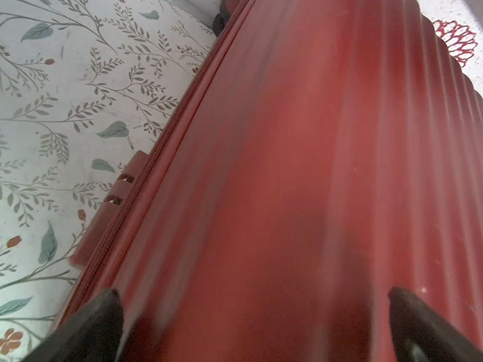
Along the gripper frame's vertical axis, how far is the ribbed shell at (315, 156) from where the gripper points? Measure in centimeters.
Move the gripper 2.8 centimeters up.
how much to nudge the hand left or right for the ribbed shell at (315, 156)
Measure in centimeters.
It's 2.3 centimeters to the right.
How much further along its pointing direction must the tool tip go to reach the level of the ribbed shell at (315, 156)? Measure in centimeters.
I'd say 4.6 centimeters.
